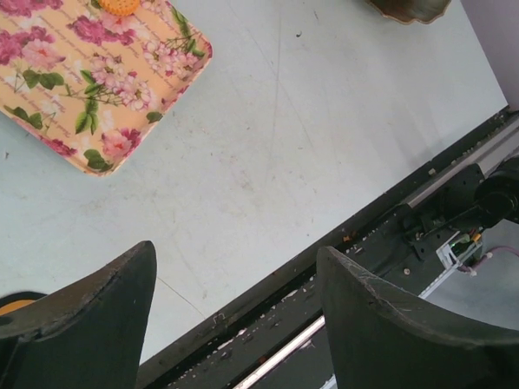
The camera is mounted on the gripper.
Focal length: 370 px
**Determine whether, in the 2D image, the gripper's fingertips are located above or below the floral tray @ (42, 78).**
Below.

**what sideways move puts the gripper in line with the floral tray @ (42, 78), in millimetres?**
Left: 196 millimetres.

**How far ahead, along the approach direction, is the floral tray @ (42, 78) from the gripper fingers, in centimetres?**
26.0 centimetres.

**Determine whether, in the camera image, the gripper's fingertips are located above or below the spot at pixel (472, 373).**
Above.

